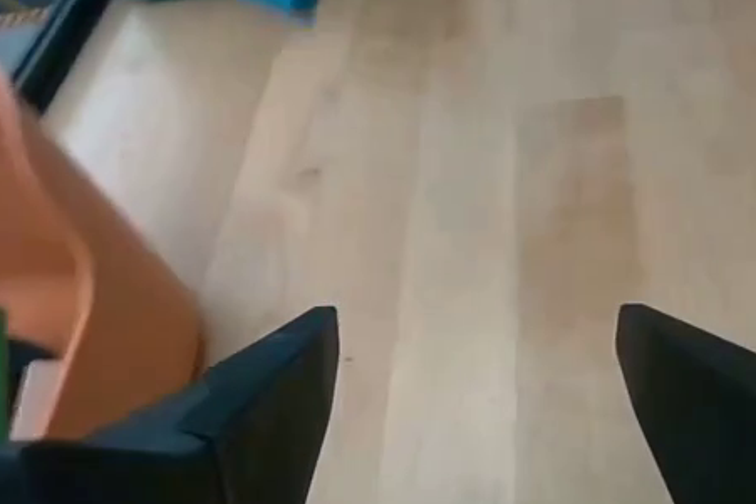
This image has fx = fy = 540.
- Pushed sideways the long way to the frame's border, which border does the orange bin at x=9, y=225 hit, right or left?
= right
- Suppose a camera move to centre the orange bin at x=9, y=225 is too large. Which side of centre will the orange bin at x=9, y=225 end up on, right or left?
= right
